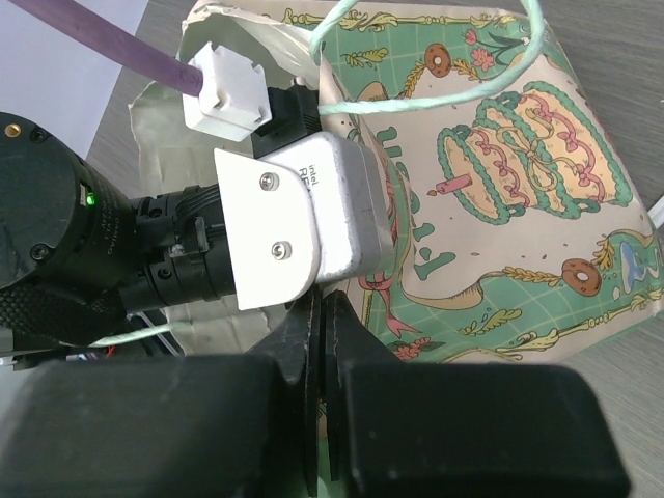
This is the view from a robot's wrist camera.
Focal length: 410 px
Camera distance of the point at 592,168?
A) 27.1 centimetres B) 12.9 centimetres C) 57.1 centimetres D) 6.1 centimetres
A)
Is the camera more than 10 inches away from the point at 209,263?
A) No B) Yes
A)
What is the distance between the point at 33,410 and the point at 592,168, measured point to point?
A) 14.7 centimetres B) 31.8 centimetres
B)
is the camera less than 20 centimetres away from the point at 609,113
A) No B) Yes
A)
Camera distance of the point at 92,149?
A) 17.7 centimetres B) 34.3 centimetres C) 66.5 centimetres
C)
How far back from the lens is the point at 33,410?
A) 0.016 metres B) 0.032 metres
B)
